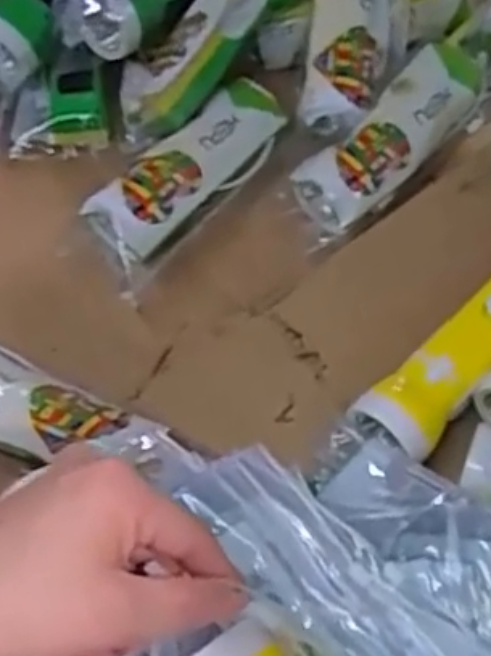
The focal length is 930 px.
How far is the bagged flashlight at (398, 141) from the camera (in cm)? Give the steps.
Edge pixels: (309, 221), (482, 56)
Actual size ≈ 17.6 cm
Size in pixels = √((482 − 309)² + (221 − 56)²) = 239 px
Depth = focal length × actual size ÷ size in pixels = 930 × 17.6 ÷ 239 = 68.5 cm
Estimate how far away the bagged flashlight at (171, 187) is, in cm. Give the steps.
Edge pixels: (270, 91), (107, 258)
Actual size ≈ 16.7 cm
Size in pixels = √((270 − 107)² + (258 − 91)²) = 233 px
Depth = focal length × actual size ÷ size in pixels = 930 × 16.7 ÷ 233 = 66.7 cm
